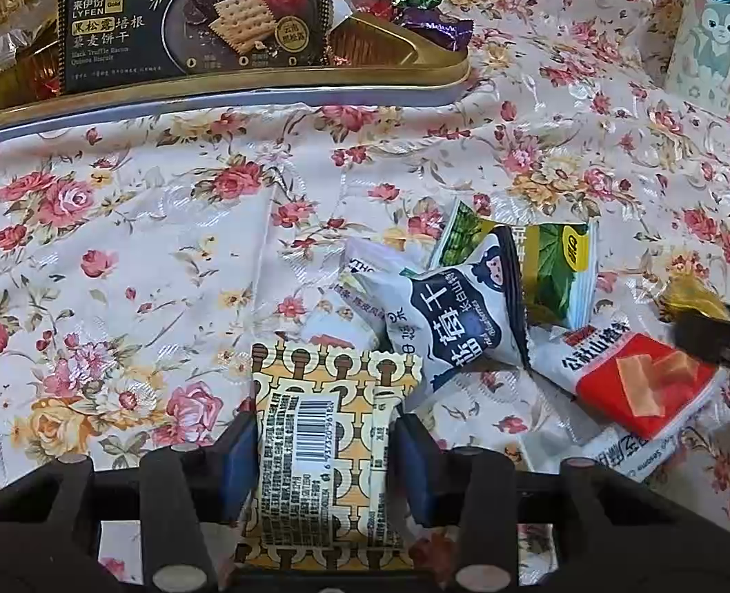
how far away is the pale bottle located at 712,10 from the camera in this shot
Round it. Answer: roughly 30 cm
Can you see whether the dark cracker pack located at 191,27 or the yellow patterned snack packet located at 329,417 is farther from the camera? Answer: the dark cracker pack
How far back from the lens is the white blueberry packet located at 460,314? Round it. Answer: roughly 16 cm
